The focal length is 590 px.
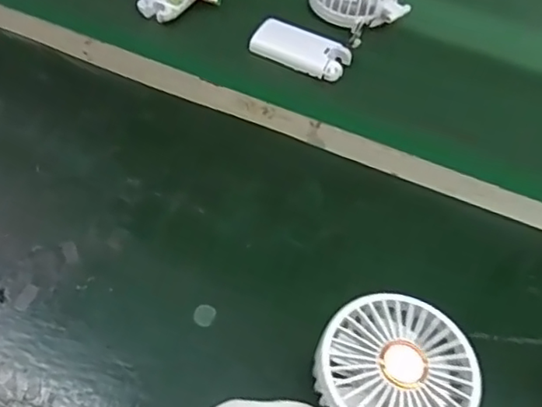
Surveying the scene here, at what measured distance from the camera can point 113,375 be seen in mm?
385

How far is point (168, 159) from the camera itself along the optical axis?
494 millimetres

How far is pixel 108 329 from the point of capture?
40.3 cm

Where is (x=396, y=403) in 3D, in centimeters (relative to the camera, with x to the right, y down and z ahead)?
(6.7, 10.9, 32.3)

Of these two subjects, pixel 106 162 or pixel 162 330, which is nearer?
pixel 162 330

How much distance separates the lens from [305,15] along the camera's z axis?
0.629m

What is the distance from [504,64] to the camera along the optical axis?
0.649m

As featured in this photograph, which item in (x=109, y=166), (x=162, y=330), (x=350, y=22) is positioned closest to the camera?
(x=162, y=330)

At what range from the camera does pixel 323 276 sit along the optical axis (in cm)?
44.3

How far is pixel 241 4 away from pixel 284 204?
0.257 m

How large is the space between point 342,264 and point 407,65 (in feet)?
0.918

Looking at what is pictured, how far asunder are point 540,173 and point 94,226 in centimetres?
48.2

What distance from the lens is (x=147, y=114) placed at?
20.52 inches

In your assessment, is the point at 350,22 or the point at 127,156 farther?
the point at 350,22

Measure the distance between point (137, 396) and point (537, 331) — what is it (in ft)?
0.920

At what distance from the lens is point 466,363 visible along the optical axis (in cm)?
34.5

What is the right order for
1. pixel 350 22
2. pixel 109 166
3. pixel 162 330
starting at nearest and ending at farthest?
pixel 162 330 → pixel 109 166 → pixel 350 22

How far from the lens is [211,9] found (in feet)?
2.030

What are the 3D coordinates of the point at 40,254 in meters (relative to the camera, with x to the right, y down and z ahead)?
(-0.176, 0.039, 0.433)

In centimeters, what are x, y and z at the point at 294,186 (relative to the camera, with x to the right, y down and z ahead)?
(1.7, -1.3, 48.2)

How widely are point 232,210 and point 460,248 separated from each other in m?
0.174

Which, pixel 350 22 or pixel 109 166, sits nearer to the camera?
pixel 109 166
